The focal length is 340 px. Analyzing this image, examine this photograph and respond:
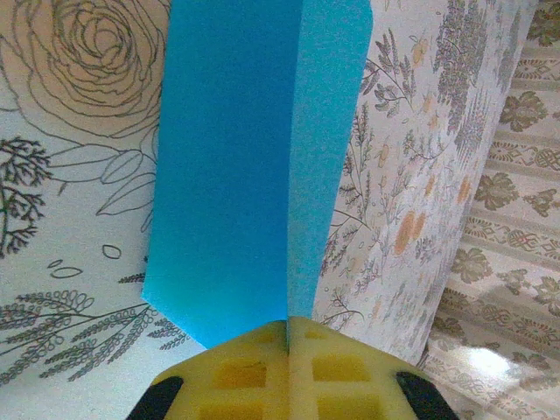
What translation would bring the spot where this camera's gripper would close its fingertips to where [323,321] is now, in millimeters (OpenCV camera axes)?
(22, 30, 105)

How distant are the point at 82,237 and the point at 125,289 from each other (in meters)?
0.019

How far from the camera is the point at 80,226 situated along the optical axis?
0.243ft

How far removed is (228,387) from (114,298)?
0.127ft

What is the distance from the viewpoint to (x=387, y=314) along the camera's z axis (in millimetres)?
317

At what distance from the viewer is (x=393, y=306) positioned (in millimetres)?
327

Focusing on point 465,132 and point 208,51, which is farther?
point 465,132

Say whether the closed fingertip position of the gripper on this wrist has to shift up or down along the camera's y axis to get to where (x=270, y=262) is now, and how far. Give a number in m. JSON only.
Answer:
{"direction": "up", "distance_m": 0.020}

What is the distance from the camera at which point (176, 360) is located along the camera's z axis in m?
0.110

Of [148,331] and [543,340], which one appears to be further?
[543,340]

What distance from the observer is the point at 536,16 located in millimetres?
563

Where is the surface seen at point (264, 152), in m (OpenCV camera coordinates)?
(-0.004, -0.014, 0.083)

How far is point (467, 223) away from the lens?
62.0 centimetres

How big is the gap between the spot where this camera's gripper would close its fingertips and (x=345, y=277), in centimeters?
11.8

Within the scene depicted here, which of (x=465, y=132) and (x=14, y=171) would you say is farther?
(x=465, y=132)

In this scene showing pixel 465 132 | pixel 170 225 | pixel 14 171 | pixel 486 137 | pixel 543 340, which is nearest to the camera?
pixel 14 171

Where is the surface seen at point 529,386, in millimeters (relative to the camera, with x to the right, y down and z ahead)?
(414, 295, 566)

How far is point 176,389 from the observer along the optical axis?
6.0 cm

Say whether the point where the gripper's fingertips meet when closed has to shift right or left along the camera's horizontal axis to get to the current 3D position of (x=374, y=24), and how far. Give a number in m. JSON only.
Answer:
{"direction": "right", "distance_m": 0.038}

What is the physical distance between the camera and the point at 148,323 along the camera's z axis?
0.318 feet

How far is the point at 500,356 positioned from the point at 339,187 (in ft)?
2.015

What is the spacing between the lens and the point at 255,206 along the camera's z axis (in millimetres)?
86

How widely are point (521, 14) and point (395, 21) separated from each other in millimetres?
392

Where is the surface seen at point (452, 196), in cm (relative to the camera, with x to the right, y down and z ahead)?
(20.5, -1.7, 40.9)

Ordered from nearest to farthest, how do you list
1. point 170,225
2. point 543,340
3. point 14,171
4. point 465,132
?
point 14,171
point 170,225
point 465,132
point 543,340

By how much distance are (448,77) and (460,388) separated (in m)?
0.609
